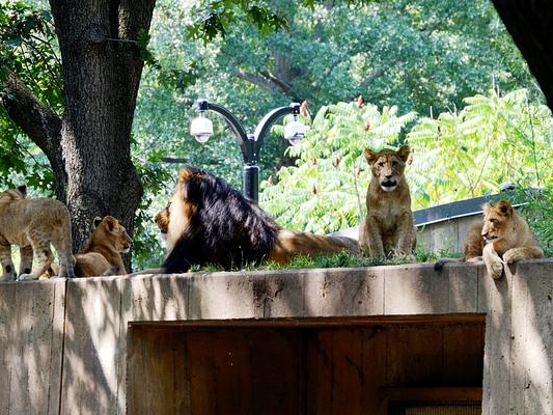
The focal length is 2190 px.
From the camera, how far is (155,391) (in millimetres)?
16170

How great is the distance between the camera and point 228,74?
2053 inches

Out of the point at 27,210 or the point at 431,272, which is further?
the point at 27,210

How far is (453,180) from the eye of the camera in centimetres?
2987

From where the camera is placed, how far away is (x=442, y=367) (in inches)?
716

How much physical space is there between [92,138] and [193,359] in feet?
8.43

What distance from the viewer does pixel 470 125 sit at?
97.3 feet

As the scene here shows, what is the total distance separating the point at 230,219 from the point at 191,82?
4583mm

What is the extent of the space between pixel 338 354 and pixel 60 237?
357 cm

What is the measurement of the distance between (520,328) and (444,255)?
2.96 metres

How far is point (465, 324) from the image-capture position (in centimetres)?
1778

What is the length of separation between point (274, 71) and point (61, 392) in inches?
1526

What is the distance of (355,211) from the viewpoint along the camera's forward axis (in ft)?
105

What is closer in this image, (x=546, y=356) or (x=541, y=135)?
(x=546, y=356)

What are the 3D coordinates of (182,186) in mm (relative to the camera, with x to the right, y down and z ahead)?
(-751, -169, 17396)

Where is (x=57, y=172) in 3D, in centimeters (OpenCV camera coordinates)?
(-194, -31, 1937)

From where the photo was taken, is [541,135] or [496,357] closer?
[496,357]

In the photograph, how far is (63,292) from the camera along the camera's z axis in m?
16.5

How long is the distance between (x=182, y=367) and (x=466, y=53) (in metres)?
32.8

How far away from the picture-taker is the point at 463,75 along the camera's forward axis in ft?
160

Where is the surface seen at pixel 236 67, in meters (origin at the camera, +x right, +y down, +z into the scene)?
(-0.98, -3.36, 52.75)

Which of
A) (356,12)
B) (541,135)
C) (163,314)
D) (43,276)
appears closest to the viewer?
(163,314)

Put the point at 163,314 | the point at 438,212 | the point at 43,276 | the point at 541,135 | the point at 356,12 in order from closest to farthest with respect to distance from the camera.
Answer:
the point at 163,314, the point at 43,276, the point at 438,212, the point at 541,135, the point at 356,12
